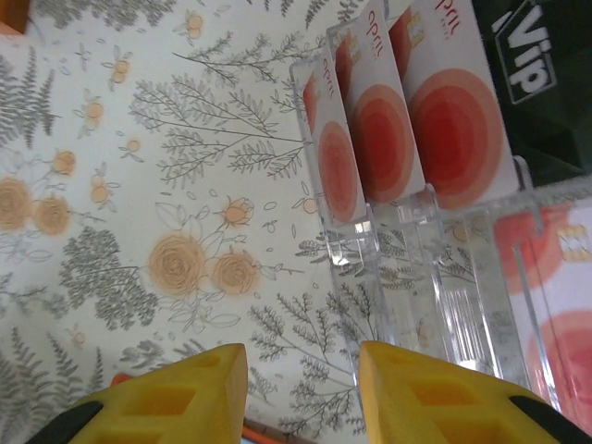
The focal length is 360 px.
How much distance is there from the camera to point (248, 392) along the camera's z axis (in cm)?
22.6

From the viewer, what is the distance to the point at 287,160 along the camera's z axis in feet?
0.745

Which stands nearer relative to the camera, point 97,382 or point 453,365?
point 453,365

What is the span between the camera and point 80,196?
0.257 metres

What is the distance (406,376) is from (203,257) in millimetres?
186

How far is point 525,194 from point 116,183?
24.4cm

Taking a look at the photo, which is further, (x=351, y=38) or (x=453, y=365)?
(x=351, y=38)

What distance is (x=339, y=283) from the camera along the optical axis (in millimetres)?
218

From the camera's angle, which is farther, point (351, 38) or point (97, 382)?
point (97, 382)

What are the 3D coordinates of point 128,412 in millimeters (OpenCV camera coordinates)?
(-29, 33, 62)

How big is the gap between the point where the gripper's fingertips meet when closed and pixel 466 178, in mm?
90

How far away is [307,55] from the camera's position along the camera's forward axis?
0.227 metres

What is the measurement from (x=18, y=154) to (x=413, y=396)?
32.1cm

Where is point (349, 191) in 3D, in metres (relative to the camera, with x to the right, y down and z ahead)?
(0.026, -0.015, 0.183)

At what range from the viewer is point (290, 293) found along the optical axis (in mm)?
223

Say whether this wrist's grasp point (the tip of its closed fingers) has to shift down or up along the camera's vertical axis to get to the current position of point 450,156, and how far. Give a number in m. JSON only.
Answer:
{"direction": "up", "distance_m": 0.061}

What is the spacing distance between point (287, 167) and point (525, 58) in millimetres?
139

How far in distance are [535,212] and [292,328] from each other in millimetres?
148

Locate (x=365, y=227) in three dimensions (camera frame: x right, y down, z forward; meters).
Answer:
(0.040, 0.003, 0.214)

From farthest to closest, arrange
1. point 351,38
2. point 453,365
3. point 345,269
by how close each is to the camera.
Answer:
point 345,269 > point 351,38 > point 453,365

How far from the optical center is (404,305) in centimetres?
20.9

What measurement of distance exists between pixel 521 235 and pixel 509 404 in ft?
0.278

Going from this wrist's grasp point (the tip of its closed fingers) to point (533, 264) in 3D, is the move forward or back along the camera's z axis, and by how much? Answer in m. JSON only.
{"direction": "forward", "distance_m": 0.033}

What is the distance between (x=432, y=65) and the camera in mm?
140

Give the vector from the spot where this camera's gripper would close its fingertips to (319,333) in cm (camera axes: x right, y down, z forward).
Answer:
(1.1, 3.2, 12.6)

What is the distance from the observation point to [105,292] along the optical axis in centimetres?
25.0

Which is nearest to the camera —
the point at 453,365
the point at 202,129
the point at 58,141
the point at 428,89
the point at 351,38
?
the point at 453,365
